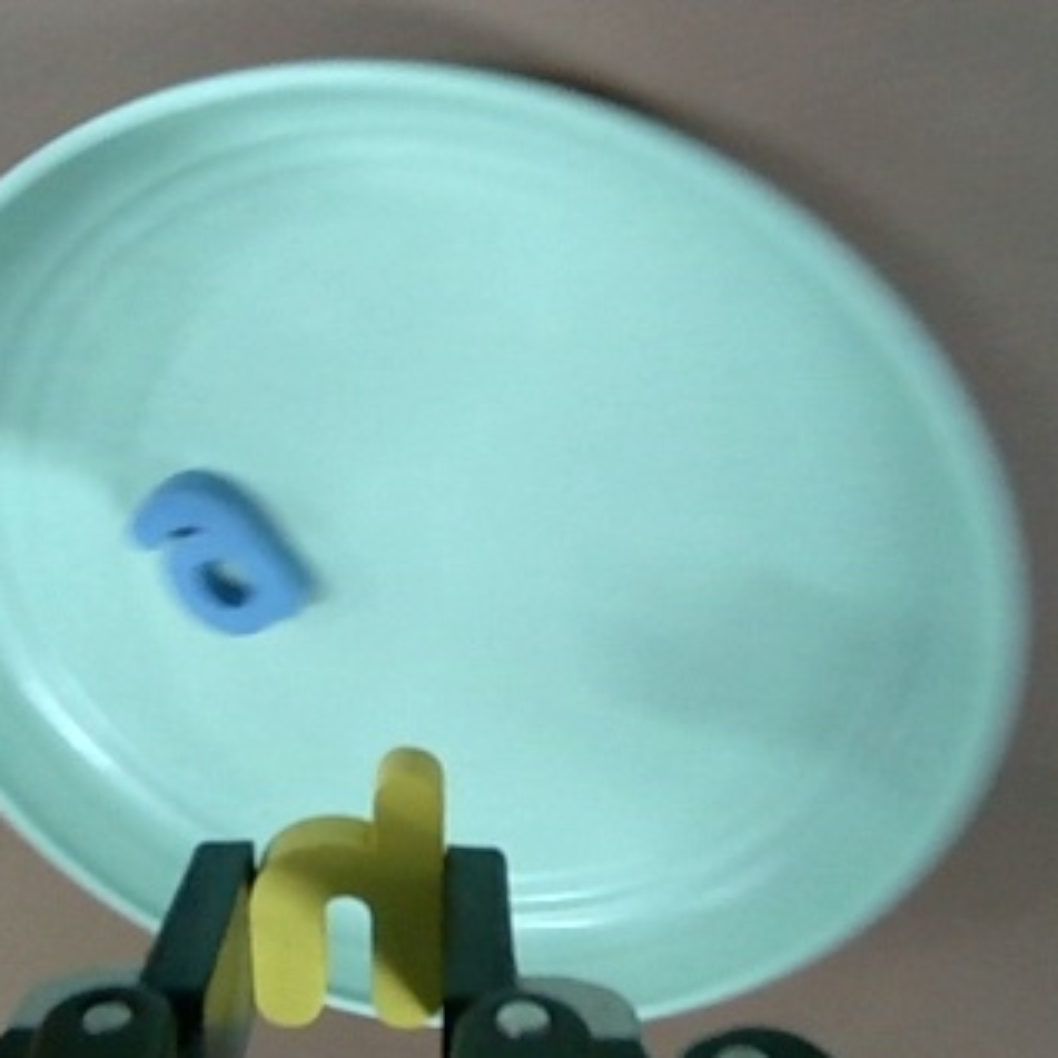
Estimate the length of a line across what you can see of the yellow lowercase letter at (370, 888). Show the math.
True size ≈ 2.2 cm
Opposite edges: (252, 885), (442, 890)
Apparent size = √((442 - 252)² + (890 - 885)²) = 190 px
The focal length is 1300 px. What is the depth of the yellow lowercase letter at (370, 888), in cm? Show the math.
Depth = focal length · true size / apparent size = 1300 · 2.2 / 190 = 15.1 cm
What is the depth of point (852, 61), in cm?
18.8
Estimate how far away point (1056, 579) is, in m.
0.223
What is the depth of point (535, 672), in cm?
24.9
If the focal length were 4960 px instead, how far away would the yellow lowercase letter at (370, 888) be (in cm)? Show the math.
Depth = focal length · true size / apparent size = 4960 · 2.2 / 190 = 57.4 cm
